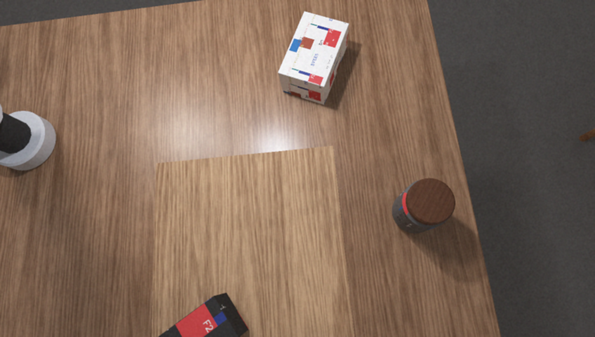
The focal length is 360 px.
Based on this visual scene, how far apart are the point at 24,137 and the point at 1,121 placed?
5.0cm

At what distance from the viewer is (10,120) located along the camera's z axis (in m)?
0.602

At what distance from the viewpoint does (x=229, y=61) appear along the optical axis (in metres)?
0.690

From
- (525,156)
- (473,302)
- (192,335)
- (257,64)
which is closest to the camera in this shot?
(192,335)

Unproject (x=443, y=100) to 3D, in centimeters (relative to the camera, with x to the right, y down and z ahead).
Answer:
(25.6, -12.0, 63.8)

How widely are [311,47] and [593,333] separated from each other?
1.531 meters

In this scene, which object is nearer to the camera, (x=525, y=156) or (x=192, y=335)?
(x=192, y=335)

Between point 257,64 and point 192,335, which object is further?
point 257,64

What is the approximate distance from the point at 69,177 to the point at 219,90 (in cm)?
30.9

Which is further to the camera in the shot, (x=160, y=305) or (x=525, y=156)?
(x=525, y=156)

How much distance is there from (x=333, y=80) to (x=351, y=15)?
5.59 inches

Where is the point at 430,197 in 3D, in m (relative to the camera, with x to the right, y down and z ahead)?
(0.178, 0.039, 0.487)

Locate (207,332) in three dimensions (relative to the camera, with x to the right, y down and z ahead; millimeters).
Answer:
(-124, 224, 499)

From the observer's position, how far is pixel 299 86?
24.23 inches

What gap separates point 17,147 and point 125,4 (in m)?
1.563

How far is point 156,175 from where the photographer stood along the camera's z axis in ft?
2.098

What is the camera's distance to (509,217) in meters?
1.472

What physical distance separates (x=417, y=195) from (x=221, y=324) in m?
0.320

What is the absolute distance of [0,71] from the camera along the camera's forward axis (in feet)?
2.368

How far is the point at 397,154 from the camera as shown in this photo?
61.8 cm

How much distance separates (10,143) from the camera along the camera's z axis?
60.7 cm

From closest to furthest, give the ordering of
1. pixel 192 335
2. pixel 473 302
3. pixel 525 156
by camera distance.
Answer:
pixel 192 335
pixel 473 302
pixel 525 156

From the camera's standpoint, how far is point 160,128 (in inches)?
26.14
